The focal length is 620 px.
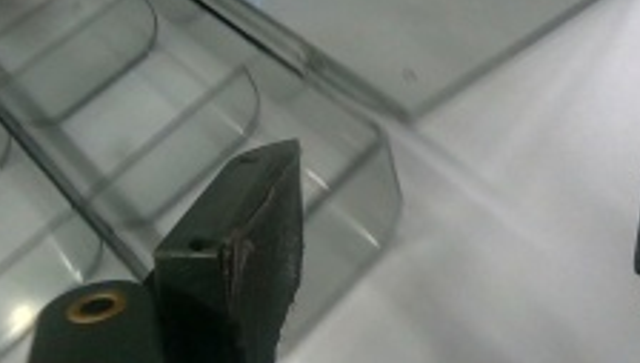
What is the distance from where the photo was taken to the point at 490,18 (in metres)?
0.206

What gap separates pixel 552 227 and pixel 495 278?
2.2 centimetres

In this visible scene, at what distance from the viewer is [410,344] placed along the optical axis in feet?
0.520

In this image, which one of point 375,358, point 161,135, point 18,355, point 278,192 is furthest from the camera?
point 161,135

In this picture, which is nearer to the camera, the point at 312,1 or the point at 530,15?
the point at 530,15

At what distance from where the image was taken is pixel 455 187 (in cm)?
17.8

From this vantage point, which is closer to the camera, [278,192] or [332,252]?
[278,192]

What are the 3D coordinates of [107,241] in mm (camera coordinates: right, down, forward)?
(-59, 17, 186)

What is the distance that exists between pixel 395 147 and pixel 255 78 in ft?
0.176

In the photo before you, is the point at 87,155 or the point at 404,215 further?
the point at 87,155

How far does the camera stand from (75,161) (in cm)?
21.4

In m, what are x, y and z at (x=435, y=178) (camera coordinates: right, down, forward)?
(0.034, -0.001, 0.181)

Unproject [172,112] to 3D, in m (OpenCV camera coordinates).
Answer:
(-0.048, -0.023, 0.216)

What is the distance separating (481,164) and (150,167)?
4.11 inches

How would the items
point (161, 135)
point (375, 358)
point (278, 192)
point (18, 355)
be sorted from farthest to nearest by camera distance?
1. point (161, 135)
2. point (18, 355)
3. point (375, 358)
4. point (278, 192)

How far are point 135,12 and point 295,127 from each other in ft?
0.269

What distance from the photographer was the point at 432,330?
159 millimetres

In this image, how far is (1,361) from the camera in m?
0.184

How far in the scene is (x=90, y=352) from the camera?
0.211 ft

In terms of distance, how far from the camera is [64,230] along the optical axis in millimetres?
201

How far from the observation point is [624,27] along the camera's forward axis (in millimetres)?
191

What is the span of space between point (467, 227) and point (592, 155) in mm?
43

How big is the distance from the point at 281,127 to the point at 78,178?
6.7cm
